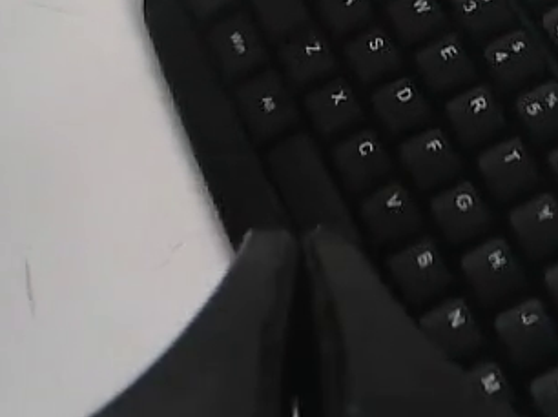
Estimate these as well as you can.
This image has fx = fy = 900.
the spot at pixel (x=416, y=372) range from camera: 82 mm
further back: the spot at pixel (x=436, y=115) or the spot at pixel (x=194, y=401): The spot at pixel (x=436, y=115)
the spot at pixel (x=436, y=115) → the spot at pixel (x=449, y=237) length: 39 mm
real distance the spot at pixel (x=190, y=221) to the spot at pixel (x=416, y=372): 233 mm
